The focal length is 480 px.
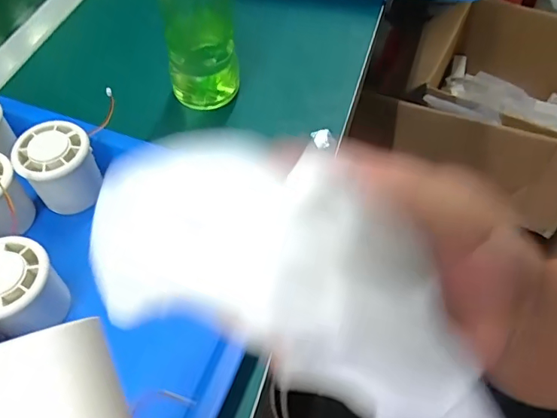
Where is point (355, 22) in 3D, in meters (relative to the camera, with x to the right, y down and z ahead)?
(0.088, -0.212, 0.546)

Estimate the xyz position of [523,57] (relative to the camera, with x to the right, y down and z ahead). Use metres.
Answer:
(0.615, -0.380, 1.217)

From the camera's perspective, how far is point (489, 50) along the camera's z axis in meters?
1.199

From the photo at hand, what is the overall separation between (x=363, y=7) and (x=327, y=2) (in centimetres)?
4.8

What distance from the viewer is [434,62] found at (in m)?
1.433

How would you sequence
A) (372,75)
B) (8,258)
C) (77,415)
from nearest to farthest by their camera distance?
(77,415) < (8,258) < (372,75)

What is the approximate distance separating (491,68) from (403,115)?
0.504 metres

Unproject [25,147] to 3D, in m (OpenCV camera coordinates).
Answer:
(-0.194, -0.047, 0.362)

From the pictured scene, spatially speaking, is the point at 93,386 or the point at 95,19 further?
the point at 95,19

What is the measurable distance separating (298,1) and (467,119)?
48.9 cm

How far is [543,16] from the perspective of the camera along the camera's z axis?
111.2 centimetres

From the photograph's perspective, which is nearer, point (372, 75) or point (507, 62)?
point (507, 62)

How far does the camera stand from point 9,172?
1.161 ft

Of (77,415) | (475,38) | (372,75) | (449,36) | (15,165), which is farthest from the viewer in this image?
(372,75)

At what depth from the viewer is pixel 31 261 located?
31.1 centimetres

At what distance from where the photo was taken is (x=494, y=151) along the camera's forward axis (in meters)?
0.925

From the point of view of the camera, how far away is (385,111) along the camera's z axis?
0.913 meters

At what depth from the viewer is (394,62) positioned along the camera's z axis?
4.744ft

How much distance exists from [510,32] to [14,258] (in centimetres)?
119.5

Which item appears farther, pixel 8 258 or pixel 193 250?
pixel 8 258

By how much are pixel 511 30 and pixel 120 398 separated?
1250 millimetres

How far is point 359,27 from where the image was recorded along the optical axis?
540 mm

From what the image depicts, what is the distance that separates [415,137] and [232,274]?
881 millimetres
